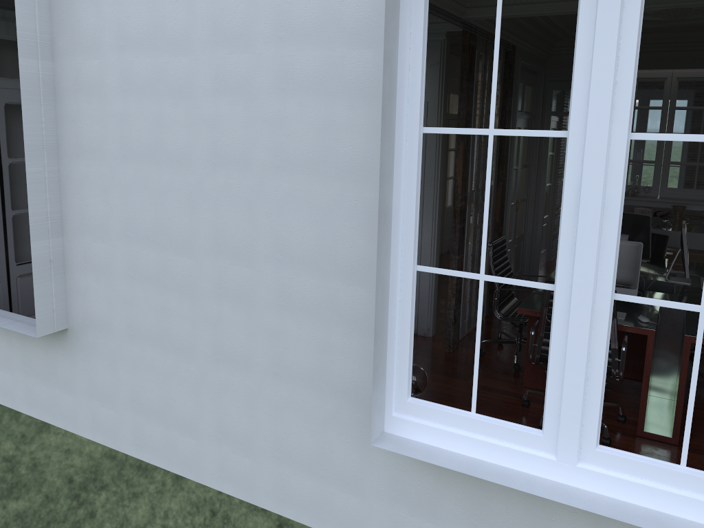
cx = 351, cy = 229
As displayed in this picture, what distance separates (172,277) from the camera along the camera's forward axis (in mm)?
3257

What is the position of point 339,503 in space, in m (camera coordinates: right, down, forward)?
(-0.06, 1.31, 2.92)

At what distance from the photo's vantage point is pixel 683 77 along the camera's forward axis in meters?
7.01

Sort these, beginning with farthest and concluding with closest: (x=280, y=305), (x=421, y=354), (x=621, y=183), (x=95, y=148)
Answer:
(x=421, y=354) → (x=95, y=148) → (x=280, y=305) → (x=621, y=183)

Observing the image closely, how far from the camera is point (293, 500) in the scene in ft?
10.0

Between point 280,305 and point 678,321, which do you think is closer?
point 280,305

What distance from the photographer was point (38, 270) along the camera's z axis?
11.6 feet

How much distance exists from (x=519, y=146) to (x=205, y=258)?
476 centimetres

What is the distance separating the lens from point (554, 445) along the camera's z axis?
225 cm

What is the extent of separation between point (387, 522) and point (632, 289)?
244cm

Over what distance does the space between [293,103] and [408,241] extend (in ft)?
2.78

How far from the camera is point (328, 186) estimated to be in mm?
2708

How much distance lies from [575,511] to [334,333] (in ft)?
3.99

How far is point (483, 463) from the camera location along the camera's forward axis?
2.36m

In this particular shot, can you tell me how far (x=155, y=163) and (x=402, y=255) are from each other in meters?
1.52

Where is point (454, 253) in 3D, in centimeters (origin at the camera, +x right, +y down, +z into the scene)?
(88, 20, 523)

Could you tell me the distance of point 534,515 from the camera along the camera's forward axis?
245 centimetres

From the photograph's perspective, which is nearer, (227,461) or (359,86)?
(359,86)

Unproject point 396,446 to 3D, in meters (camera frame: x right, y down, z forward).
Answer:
(0.18, 0.88, 2.47)

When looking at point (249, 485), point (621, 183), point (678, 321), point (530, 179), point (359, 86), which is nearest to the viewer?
point (621, 183)

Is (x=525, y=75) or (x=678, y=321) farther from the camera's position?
(x=525, y=75)

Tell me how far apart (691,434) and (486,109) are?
3.14 m

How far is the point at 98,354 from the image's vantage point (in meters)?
3.65
